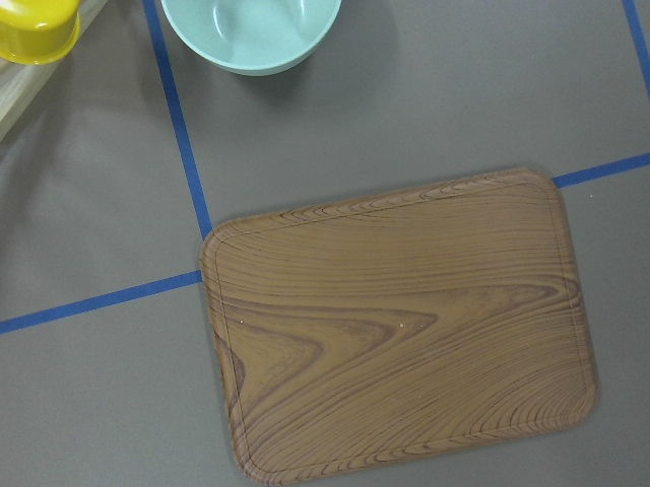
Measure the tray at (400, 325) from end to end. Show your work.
Actual size ≈ 30.4 cm
Edges: (219, 359), (579, 293)
Size in the image = √((579 − 219)² + (359 − 293)²) = 366 px
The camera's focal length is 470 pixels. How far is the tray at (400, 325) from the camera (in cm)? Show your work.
Distance from the camera = focal length × actual size / size in the image = 470 × 30.4 / 366 = 39.0 cm
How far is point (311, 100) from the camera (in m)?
0.399
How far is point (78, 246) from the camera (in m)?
0.391
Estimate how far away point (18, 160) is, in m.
0.392
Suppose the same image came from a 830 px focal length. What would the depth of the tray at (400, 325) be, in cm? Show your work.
Distance from the camera = focal length × actual size / size in the image = 830 × 30.4 / 366 = 68.9 cm
